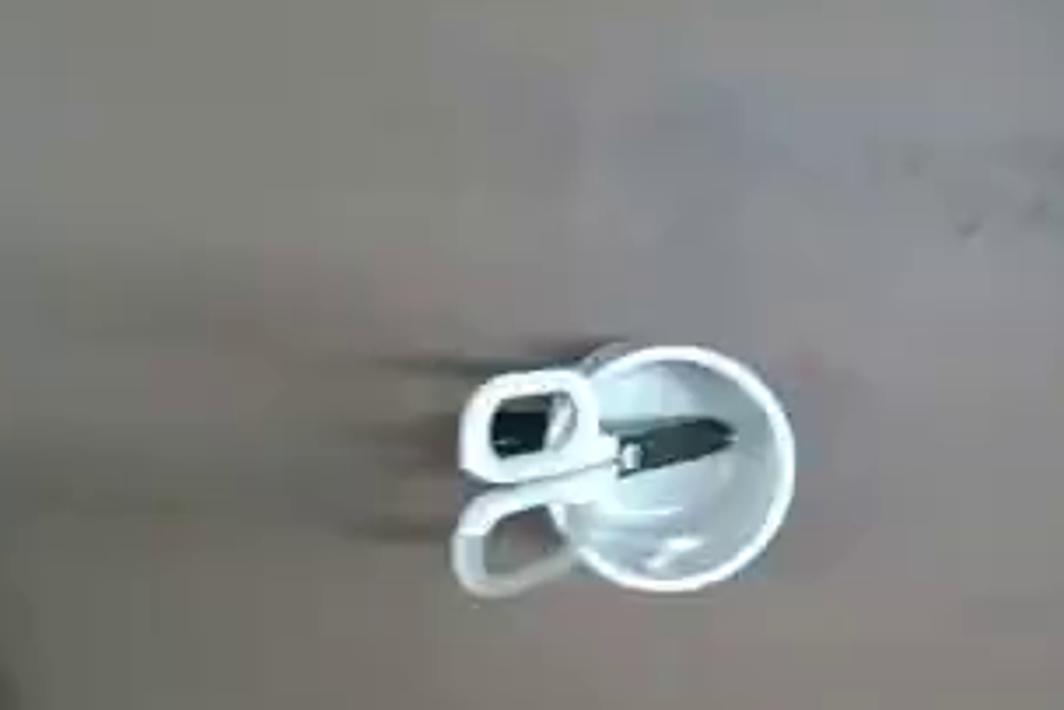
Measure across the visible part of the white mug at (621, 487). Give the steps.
True span ≈ 9.3 cm
Opposite edges: (619, 347), (624, 585)
Span in pixels = √((624 − 619)² + (585 − 347)²) = 238 px
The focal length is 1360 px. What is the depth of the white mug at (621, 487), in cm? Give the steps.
Distance = focal length × true span / span in pixels = 1360 × 9.3 / 238 = 53.1 cm
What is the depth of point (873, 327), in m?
0.604
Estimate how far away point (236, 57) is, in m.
0.553
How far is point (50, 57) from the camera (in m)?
0.544
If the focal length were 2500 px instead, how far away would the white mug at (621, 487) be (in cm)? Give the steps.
Distance = focal length × true span / span in pixels = 2500 × 9.3 / 238 = 97.7 cm
